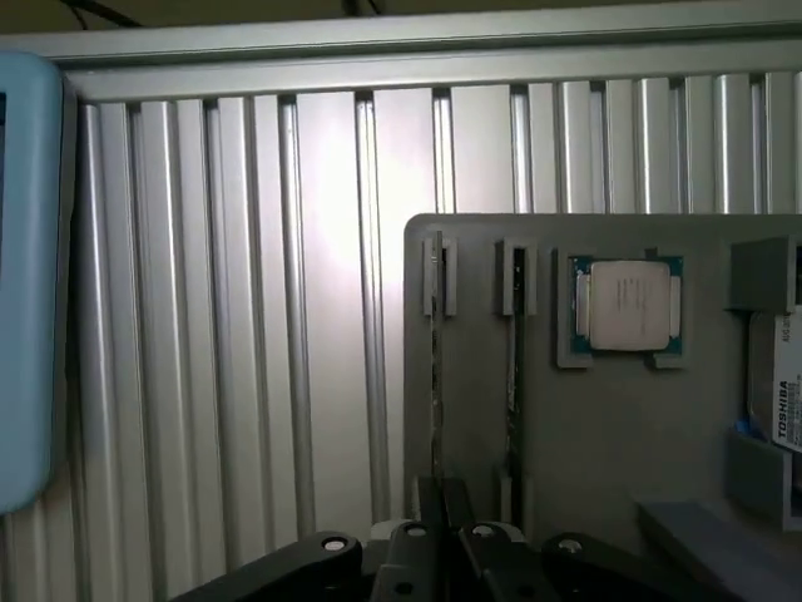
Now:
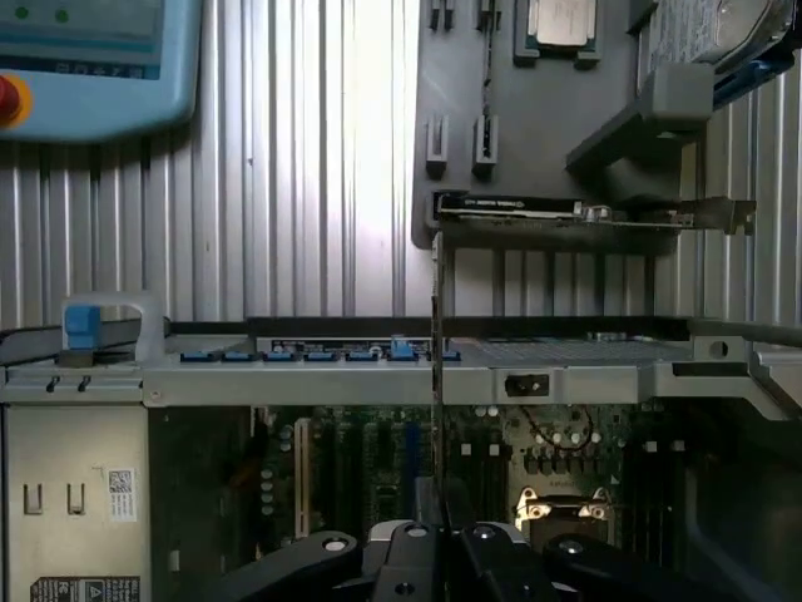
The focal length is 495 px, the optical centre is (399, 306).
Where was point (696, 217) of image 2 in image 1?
out of view
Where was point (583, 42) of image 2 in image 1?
[663, 344]
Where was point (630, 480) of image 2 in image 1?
out of view
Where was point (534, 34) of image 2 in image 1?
[585, 334]
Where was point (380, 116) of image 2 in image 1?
[350, 443]
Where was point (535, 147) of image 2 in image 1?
[589, 493]
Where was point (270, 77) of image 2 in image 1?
[183, 390]
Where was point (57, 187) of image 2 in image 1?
out of view
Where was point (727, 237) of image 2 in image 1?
out of view
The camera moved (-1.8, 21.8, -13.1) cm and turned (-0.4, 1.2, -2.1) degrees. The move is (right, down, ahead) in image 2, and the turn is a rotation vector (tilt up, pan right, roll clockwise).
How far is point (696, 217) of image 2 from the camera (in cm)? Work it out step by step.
In image 1: out of view, so can't triangulate
Depth by eye ≈ 30.3 cm
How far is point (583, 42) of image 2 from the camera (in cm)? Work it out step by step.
In image 1: (663, 344)
Lens distortion: small
Without the rotation = (663, 344) rotated by (0.4, -1.2, 2.1) degrees = (648, 349)
Parallax in y = 349 - 42 = 307 px
Pixels from centre = 349 - 306 = 43 px
Depth = (focal length × move down - pixels from centre × move ahead) / parallax = (495 × 21.8 - 43 × (-13.1)) / 307 = (10791 - (-563.3)) / 307 = 11354.3 / 307 = 37.0 cm
